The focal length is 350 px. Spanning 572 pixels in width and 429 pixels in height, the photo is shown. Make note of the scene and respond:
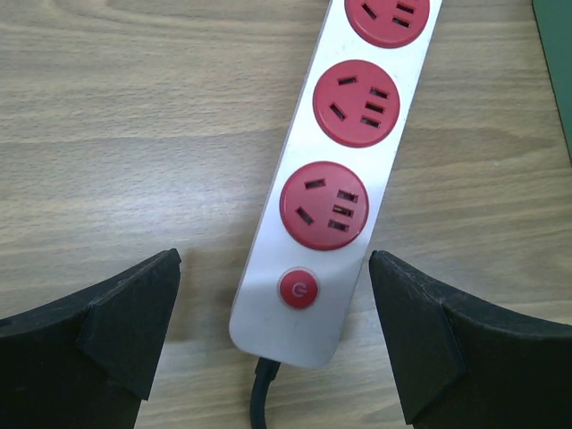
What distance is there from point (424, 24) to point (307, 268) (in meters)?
0.12

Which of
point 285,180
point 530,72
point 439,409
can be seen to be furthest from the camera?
point 530,72

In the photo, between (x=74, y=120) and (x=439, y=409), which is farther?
(x=74, y=120)

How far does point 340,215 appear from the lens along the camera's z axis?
0.14 meters

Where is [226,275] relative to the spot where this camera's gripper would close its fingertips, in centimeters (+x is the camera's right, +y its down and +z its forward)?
(-2.4, 1.1, 1.7)

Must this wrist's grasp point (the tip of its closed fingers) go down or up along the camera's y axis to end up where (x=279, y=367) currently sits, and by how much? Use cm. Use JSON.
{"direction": "down", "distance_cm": 5.6}

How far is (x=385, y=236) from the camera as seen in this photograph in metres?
0.17

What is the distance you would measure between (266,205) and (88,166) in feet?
0.29

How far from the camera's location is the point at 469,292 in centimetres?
17.9

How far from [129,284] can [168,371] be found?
0.08 metres

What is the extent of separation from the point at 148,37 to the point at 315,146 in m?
0.10

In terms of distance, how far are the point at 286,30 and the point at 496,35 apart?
11.1cm

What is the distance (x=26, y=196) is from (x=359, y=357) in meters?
0.17

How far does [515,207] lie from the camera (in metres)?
0.18

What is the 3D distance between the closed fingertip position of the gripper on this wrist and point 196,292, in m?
0.04

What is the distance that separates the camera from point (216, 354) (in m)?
0.17

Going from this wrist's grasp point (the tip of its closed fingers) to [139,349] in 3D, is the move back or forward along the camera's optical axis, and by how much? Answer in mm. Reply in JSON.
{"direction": "back", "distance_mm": 38}

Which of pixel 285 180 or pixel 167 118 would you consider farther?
pixel 167 118

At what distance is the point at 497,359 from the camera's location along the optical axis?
6.2cm

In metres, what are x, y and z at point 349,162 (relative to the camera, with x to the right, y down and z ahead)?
(0.025, -0.024, 0.144)

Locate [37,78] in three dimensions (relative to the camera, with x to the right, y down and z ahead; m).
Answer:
(-0.116, -0.065, 0.159)

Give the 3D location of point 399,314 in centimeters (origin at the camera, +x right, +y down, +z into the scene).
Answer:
(3.6, 3.1, 11.4)

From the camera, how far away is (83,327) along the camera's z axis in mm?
81

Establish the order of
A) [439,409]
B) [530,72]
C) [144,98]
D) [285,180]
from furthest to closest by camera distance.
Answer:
[530,72]
[144,98]
[285,180]
[439,409]

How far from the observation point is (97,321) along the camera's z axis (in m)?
0.09

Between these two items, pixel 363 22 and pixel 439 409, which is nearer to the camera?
pixel 439 409

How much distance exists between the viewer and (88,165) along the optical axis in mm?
161
